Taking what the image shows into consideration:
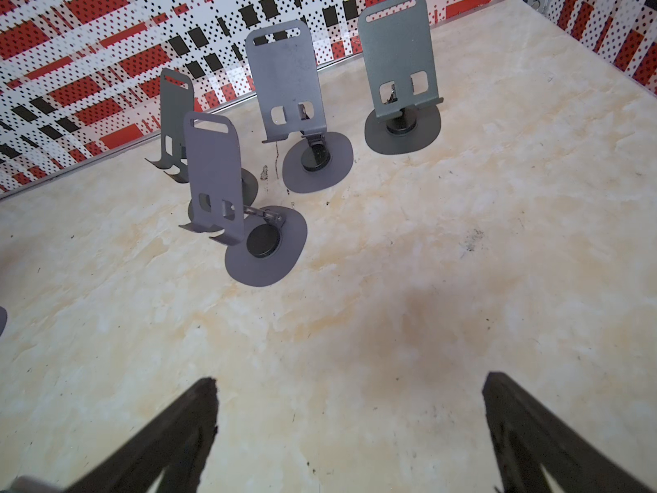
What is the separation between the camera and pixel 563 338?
0.167 m

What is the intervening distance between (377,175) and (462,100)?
0.127 meters

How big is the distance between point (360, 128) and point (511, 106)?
0.157 m

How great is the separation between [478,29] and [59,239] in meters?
0.595

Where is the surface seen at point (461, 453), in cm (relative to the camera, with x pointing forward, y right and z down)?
(16.0, 8.0, 11.5)

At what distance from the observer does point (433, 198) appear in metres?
0.243

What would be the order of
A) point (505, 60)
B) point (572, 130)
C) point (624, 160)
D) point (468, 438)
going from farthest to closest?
point (505, 60) > point (572, 130) > point (624, 160) > point (468, 438)

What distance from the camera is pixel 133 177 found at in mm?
402

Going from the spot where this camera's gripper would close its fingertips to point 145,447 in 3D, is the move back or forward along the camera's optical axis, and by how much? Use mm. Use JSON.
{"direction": "back", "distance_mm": 25}

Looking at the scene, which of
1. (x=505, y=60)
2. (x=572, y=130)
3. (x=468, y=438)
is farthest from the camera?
(x=505, y=60)

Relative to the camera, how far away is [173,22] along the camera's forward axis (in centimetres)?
38.8

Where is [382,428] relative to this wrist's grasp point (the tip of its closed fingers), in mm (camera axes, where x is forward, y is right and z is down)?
(83, 28, 62)

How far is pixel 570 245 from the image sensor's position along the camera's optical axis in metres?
0.189

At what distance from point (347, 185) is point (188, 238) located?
18.2 cm

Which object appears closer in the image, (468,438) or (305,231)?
(468,438)

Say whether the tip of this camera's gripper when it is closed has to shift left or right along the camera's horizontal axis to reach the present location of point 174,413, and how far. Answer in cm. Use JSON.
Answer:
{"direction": "left", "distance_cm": 4.9}

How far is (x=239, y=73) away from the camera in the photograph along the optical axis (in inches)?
17.75

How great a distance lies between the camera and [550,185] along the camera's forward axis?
0.704 feet

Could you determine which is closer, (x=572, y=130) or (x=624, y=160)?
(x=624, y=160)

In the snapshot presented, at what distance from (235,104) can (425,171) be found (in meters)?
0.327

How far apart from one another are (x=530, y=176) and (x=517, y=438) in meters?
0.221

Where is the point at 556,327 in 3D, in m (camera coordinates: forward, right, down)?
(0.171, 0.151, 0.050)

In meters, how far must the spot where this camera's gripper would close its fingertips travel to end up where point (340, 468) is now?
0.116

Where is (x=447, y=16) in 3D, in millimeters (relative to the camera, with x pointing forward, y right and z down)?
(396, 181, -325)

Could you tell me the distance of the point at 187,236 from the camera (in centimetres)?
31.7

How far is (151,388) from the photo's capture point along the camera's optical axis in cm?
24.5

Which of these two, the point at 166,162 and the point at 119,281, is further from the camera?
the point at 119,281
